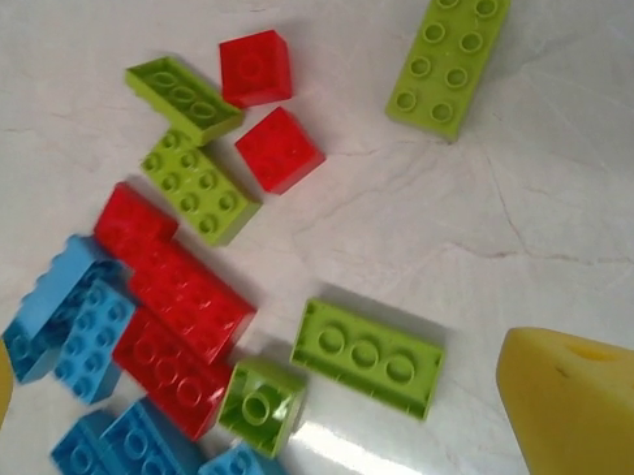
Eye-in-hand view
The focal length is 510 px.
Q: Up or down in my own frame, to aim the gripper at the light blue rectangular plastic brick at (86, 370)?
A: Down
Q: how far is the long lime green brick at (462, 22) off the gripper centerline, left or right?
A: Right: 9.3 centimeters
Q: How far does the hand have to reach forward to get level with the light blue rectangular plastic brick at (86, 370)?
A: ~13.2 centimeters
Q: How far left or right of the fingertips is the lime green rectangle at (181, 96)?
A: Left: 3.7 centimeters
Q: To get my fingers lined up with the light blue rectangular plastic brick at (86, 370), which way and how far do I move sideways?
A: Left: 8.8 centimeters
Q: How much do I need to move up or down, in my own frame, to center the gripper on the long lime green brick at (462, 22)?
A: Up: 3.0 centimeters
